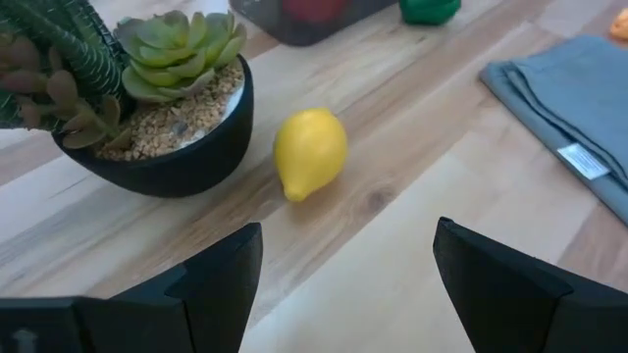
What's the depth to pixel <309, 190>, in m? Format: JSON
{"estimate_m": 0.178}
Can you tell how far pixel <373, 149> is from the camera, in m? Format: JSON
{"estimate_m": 0.220}
Determine whether pixel <58, 274> is located at a distance greater than 0.35 metres from the camera. Format: JSON
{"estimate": false}
In this picture, how far from the camera is pixel <476, 277>, in m? Format: JSON
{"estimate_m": 0.081}
Compute the depth of pixel <27, 96> in camera coordinates. In m, please. Format: JSON
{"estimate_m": 0.120}
distance from camera to pixel <31, 233>, in m? Format: JSON
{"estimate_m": 0.184}
What's the camera's distance to pixel <349, 264>, in m? Format: JSON
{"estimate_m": 0.175}
distance pixel <349, 264> and pixel <309, 190>
In m, please. Format: JSON
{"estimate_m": 0.046}
